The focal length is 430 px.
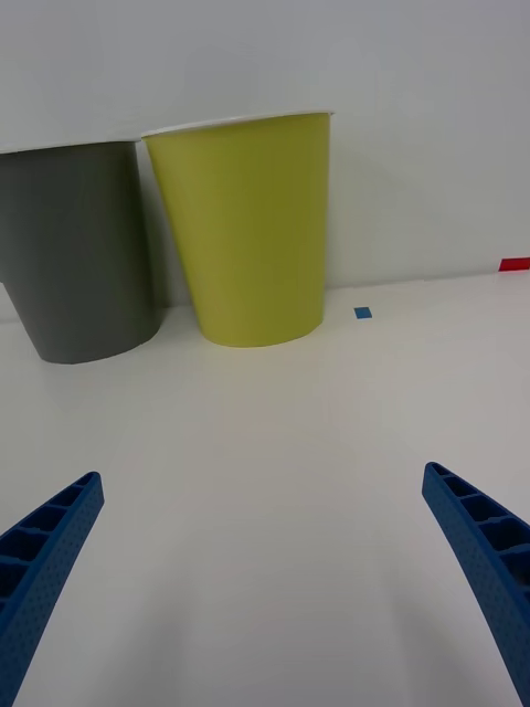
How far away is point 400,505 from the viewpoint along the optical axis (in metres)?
0.262

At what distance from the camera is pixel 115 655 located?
0.655 feet

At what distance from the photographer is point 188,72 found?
20.45 inches

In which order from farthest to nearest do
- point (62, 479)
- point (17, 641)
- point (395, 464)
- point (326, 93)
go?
1. point (326, 93)
2. point (62, 479)
3. point (395, 464)
4. point (17, 641)

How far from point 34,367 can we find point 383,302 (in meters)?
0.444

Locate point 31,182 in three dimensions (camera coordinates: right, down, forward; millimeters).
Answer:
(-219, -162, 404)

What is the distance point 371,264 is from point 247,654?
54.2 cm

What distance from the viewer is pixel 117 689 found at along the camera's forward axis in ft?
0.613

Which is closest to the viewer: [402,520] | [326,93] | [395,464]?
[402,520]

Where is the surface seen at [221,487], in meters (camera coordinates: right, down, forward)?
(-0.028, 0.090, 0.293)

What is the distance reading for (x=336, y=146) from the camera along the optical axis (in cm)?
55.9

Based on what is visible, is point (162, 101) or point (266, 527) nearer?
point (266, 527)

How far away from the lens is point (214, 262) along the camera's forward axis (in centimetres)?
45.0

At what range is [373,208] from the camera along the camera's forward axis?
597 millimetres

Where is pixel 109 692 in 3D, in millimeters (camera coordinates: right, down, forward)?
(-67, 147, 187)

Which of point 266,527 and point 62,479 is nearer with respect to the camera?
point 266,527

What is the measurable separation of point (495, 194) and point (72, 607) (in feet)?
2.157

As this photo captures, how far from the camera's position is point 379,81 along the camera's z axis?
1.721 ft

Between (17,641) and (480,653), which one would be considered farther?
(480,653)

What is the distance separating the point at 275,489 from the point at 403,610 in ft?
0.346

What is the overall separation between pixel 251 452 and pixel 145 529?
9.3cm

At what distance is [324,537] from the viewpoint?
24.7 cm

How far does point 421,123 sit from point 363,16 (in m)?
0.139
